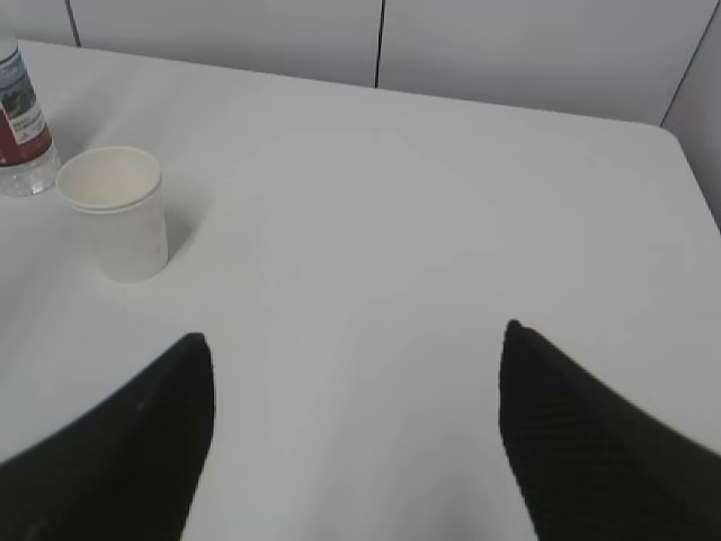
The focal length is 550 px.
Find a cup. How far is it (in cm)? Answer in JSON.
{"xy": [108, 185], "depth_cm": 44.6}
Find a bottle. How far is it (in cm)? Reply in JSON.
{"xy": [28, 157], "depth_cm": 50.0}
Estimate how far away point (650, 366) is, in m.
0.437
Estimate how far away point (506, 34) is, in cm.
70.7
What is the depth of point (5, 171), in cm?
49.6
